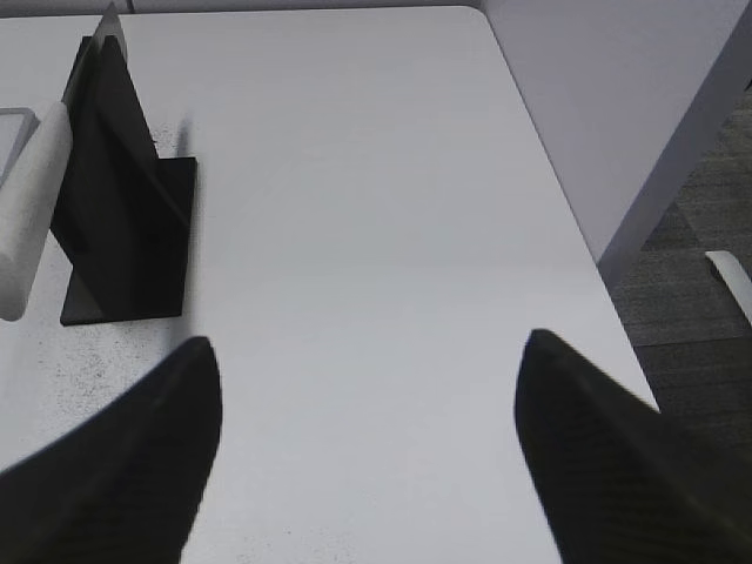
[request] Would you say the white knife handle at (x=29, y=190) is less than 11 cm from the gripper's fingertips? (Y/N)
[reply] N
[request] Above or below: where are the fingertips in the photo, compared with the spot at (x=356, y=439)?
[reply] above
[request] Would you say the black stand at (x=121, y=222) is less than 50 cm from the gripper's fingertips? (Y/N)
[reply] Y
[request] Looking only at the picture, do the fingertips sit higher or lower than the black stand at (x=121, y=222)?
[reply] lower
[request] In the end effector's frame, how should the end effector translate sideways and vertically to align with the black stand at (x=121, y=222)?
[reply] left: 15.9 cm, then down: 6.1 cm
